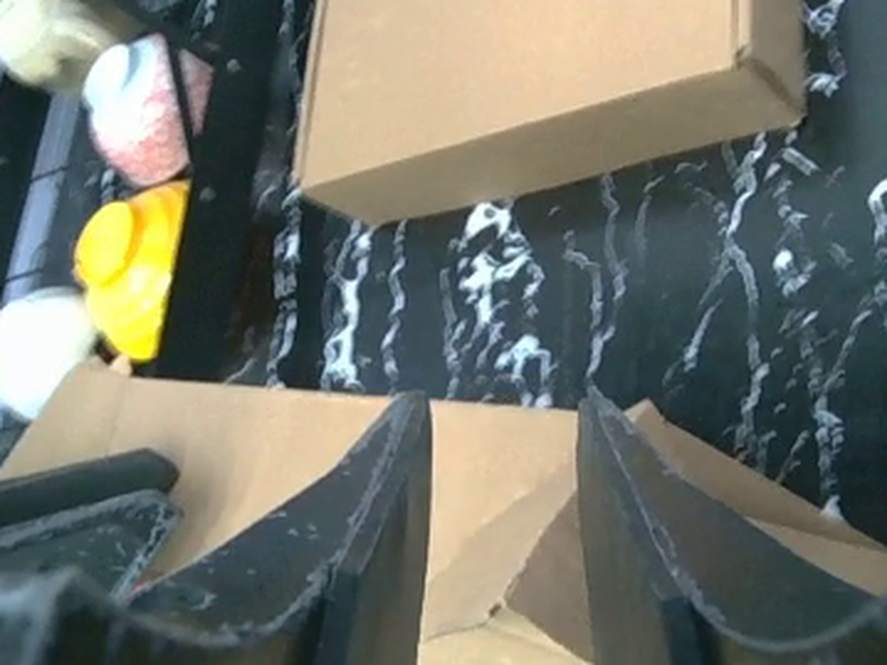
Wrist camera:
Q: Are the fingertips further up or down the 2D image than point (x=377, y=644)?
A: Up
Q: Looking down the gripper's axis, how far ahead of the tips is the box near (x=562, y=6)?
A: 29.9 cm
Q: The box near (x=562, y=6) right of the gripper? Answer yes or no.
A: Yes
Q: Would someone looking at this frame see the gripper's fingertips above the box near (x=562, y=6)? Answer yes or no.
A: No
